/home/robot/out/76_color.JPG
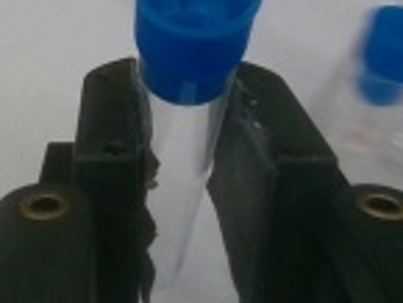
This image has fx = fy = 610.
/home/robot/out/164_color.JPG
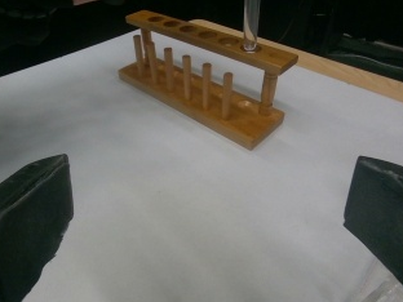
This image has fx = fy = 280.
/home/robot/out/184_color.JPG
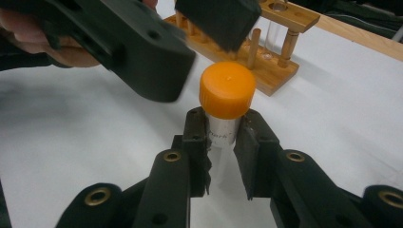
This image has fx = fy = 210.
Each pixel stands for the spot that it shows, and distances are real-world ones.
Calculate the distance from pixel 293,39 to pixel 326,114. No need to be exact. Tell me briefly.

approx 10 centimeters

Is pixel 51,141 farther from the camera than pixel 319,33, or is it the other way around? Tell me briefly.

That's pixel 319,33.

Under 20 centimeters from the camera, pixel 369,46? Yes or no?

no

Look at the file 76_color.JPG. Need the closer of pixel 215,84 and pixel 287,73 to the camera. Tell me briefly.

Pixel 215,84 is closer to the camera.

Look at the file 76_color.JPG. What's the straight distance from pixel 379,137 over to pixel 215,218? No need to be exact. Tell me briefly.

Best guess: 9 centimeters.

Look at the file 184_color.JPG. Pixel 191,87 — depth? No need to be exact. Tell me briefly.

I'd estimate 29 centimeters.

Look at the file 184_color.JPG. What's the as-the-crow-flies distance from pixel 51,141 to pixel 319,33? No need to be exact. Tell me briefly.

About 44 centimeters.

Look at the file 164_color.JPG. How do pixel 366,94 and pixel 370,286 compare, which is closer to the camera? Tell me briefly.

The closer one is pixel 370,286.

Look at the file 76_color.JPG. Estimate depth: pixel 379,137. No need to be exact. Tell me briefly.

16 centimeters, roughly.

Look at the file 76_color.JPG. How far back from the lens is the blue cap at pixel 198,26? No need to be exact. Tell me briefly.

Approximately 7 centimeters.

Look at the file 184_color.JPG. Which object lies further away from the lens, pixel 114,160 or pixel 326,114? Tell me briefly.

I think pixel 326,114.

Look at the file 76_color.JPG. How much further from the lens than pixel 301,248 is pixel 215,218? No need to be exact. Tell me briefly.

Looks like 15 centimeters.

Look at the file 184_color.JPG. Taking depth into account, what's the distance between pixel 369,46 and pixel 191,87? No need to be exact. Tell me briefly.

Around 34 centimeters.

